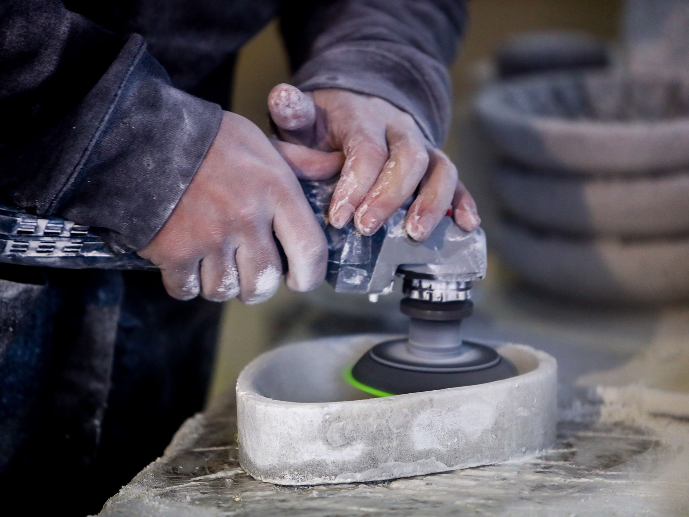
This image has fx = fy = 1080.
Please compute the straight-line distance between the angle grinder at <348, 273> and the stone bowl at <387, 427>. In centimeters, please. Roughly 9.1 centimeters.
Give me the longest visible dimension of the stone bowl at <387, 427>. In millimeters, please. Roughly 169 millimeters.
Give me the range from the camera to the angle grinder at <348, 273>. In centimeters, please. Roughly 60.7 centimeters.
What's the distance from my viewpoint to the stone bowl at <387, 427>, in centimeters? Roughly 57.1 centimeters.
